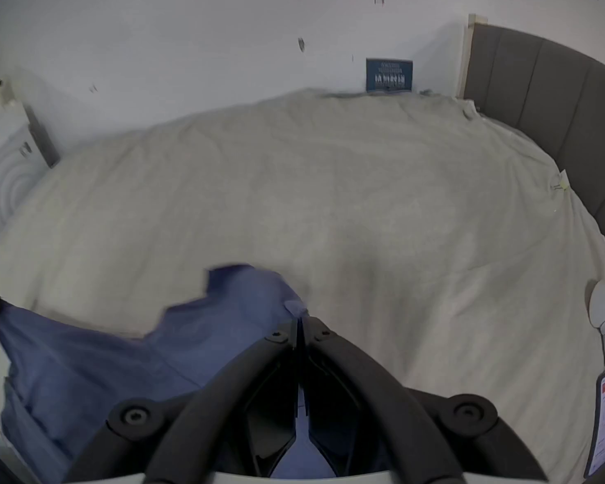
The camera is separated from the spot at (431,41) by 53 centimeters.
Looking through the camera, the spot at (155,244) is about 31 centimeters away.
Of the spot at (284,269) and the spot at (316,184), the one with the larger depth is the spot at (316,184).
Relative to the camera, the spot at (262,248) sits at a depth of 29 centimeters.
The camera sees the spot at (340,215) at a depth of 31 centimeters.
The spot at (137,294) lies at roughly 26 centimeters from the camera.
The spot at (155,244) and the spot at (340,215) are 28 centimeters apart.
